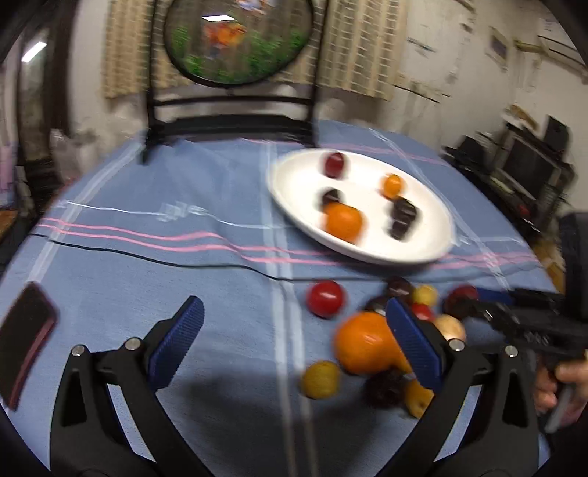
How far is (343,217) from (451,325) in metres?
0.146

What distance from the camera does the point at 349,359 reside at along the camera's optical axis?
0.417 ft

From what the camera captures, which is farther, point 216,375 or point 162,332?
point 216,375

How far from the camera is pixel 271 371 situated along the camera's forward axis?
0.451ft

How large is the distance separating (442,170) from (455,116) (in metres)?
1.015

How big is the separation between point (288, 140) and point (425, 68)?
3.505 feet

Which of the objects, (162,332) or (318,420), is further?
(318,420)

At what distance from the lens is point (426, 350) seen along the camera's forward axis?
6.6cm

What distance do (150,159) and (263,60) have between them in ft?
0.958

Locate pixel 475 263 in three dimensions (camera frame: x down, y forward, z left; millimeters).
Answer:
(43, 237, -252)

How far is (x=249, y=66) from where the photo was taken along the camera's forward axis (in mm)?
344

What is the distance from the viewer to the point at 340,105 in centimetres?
100.1

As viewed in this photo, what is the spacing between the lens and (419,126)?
41.75 inches

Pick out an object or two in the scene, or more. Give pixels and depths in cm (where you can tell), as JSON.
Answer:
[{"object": "big orange", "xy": [363, 341], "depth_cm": 12.7}, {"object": "dark phone", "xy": [26, 337]}]

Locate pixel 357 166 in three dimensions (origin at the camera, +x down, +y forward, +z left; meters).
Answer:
(-0.115, 0.372, -0.110)

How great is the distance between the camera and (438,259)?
0.241 metres

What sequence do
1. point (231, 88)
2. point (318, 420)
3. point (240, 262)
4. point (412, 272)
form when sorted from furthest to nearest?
1. point (231, 88)
2. point (412, 272)
3. point (240, 262)
4. point (318, 420)

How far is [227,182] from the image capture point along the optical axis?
308 millimetres
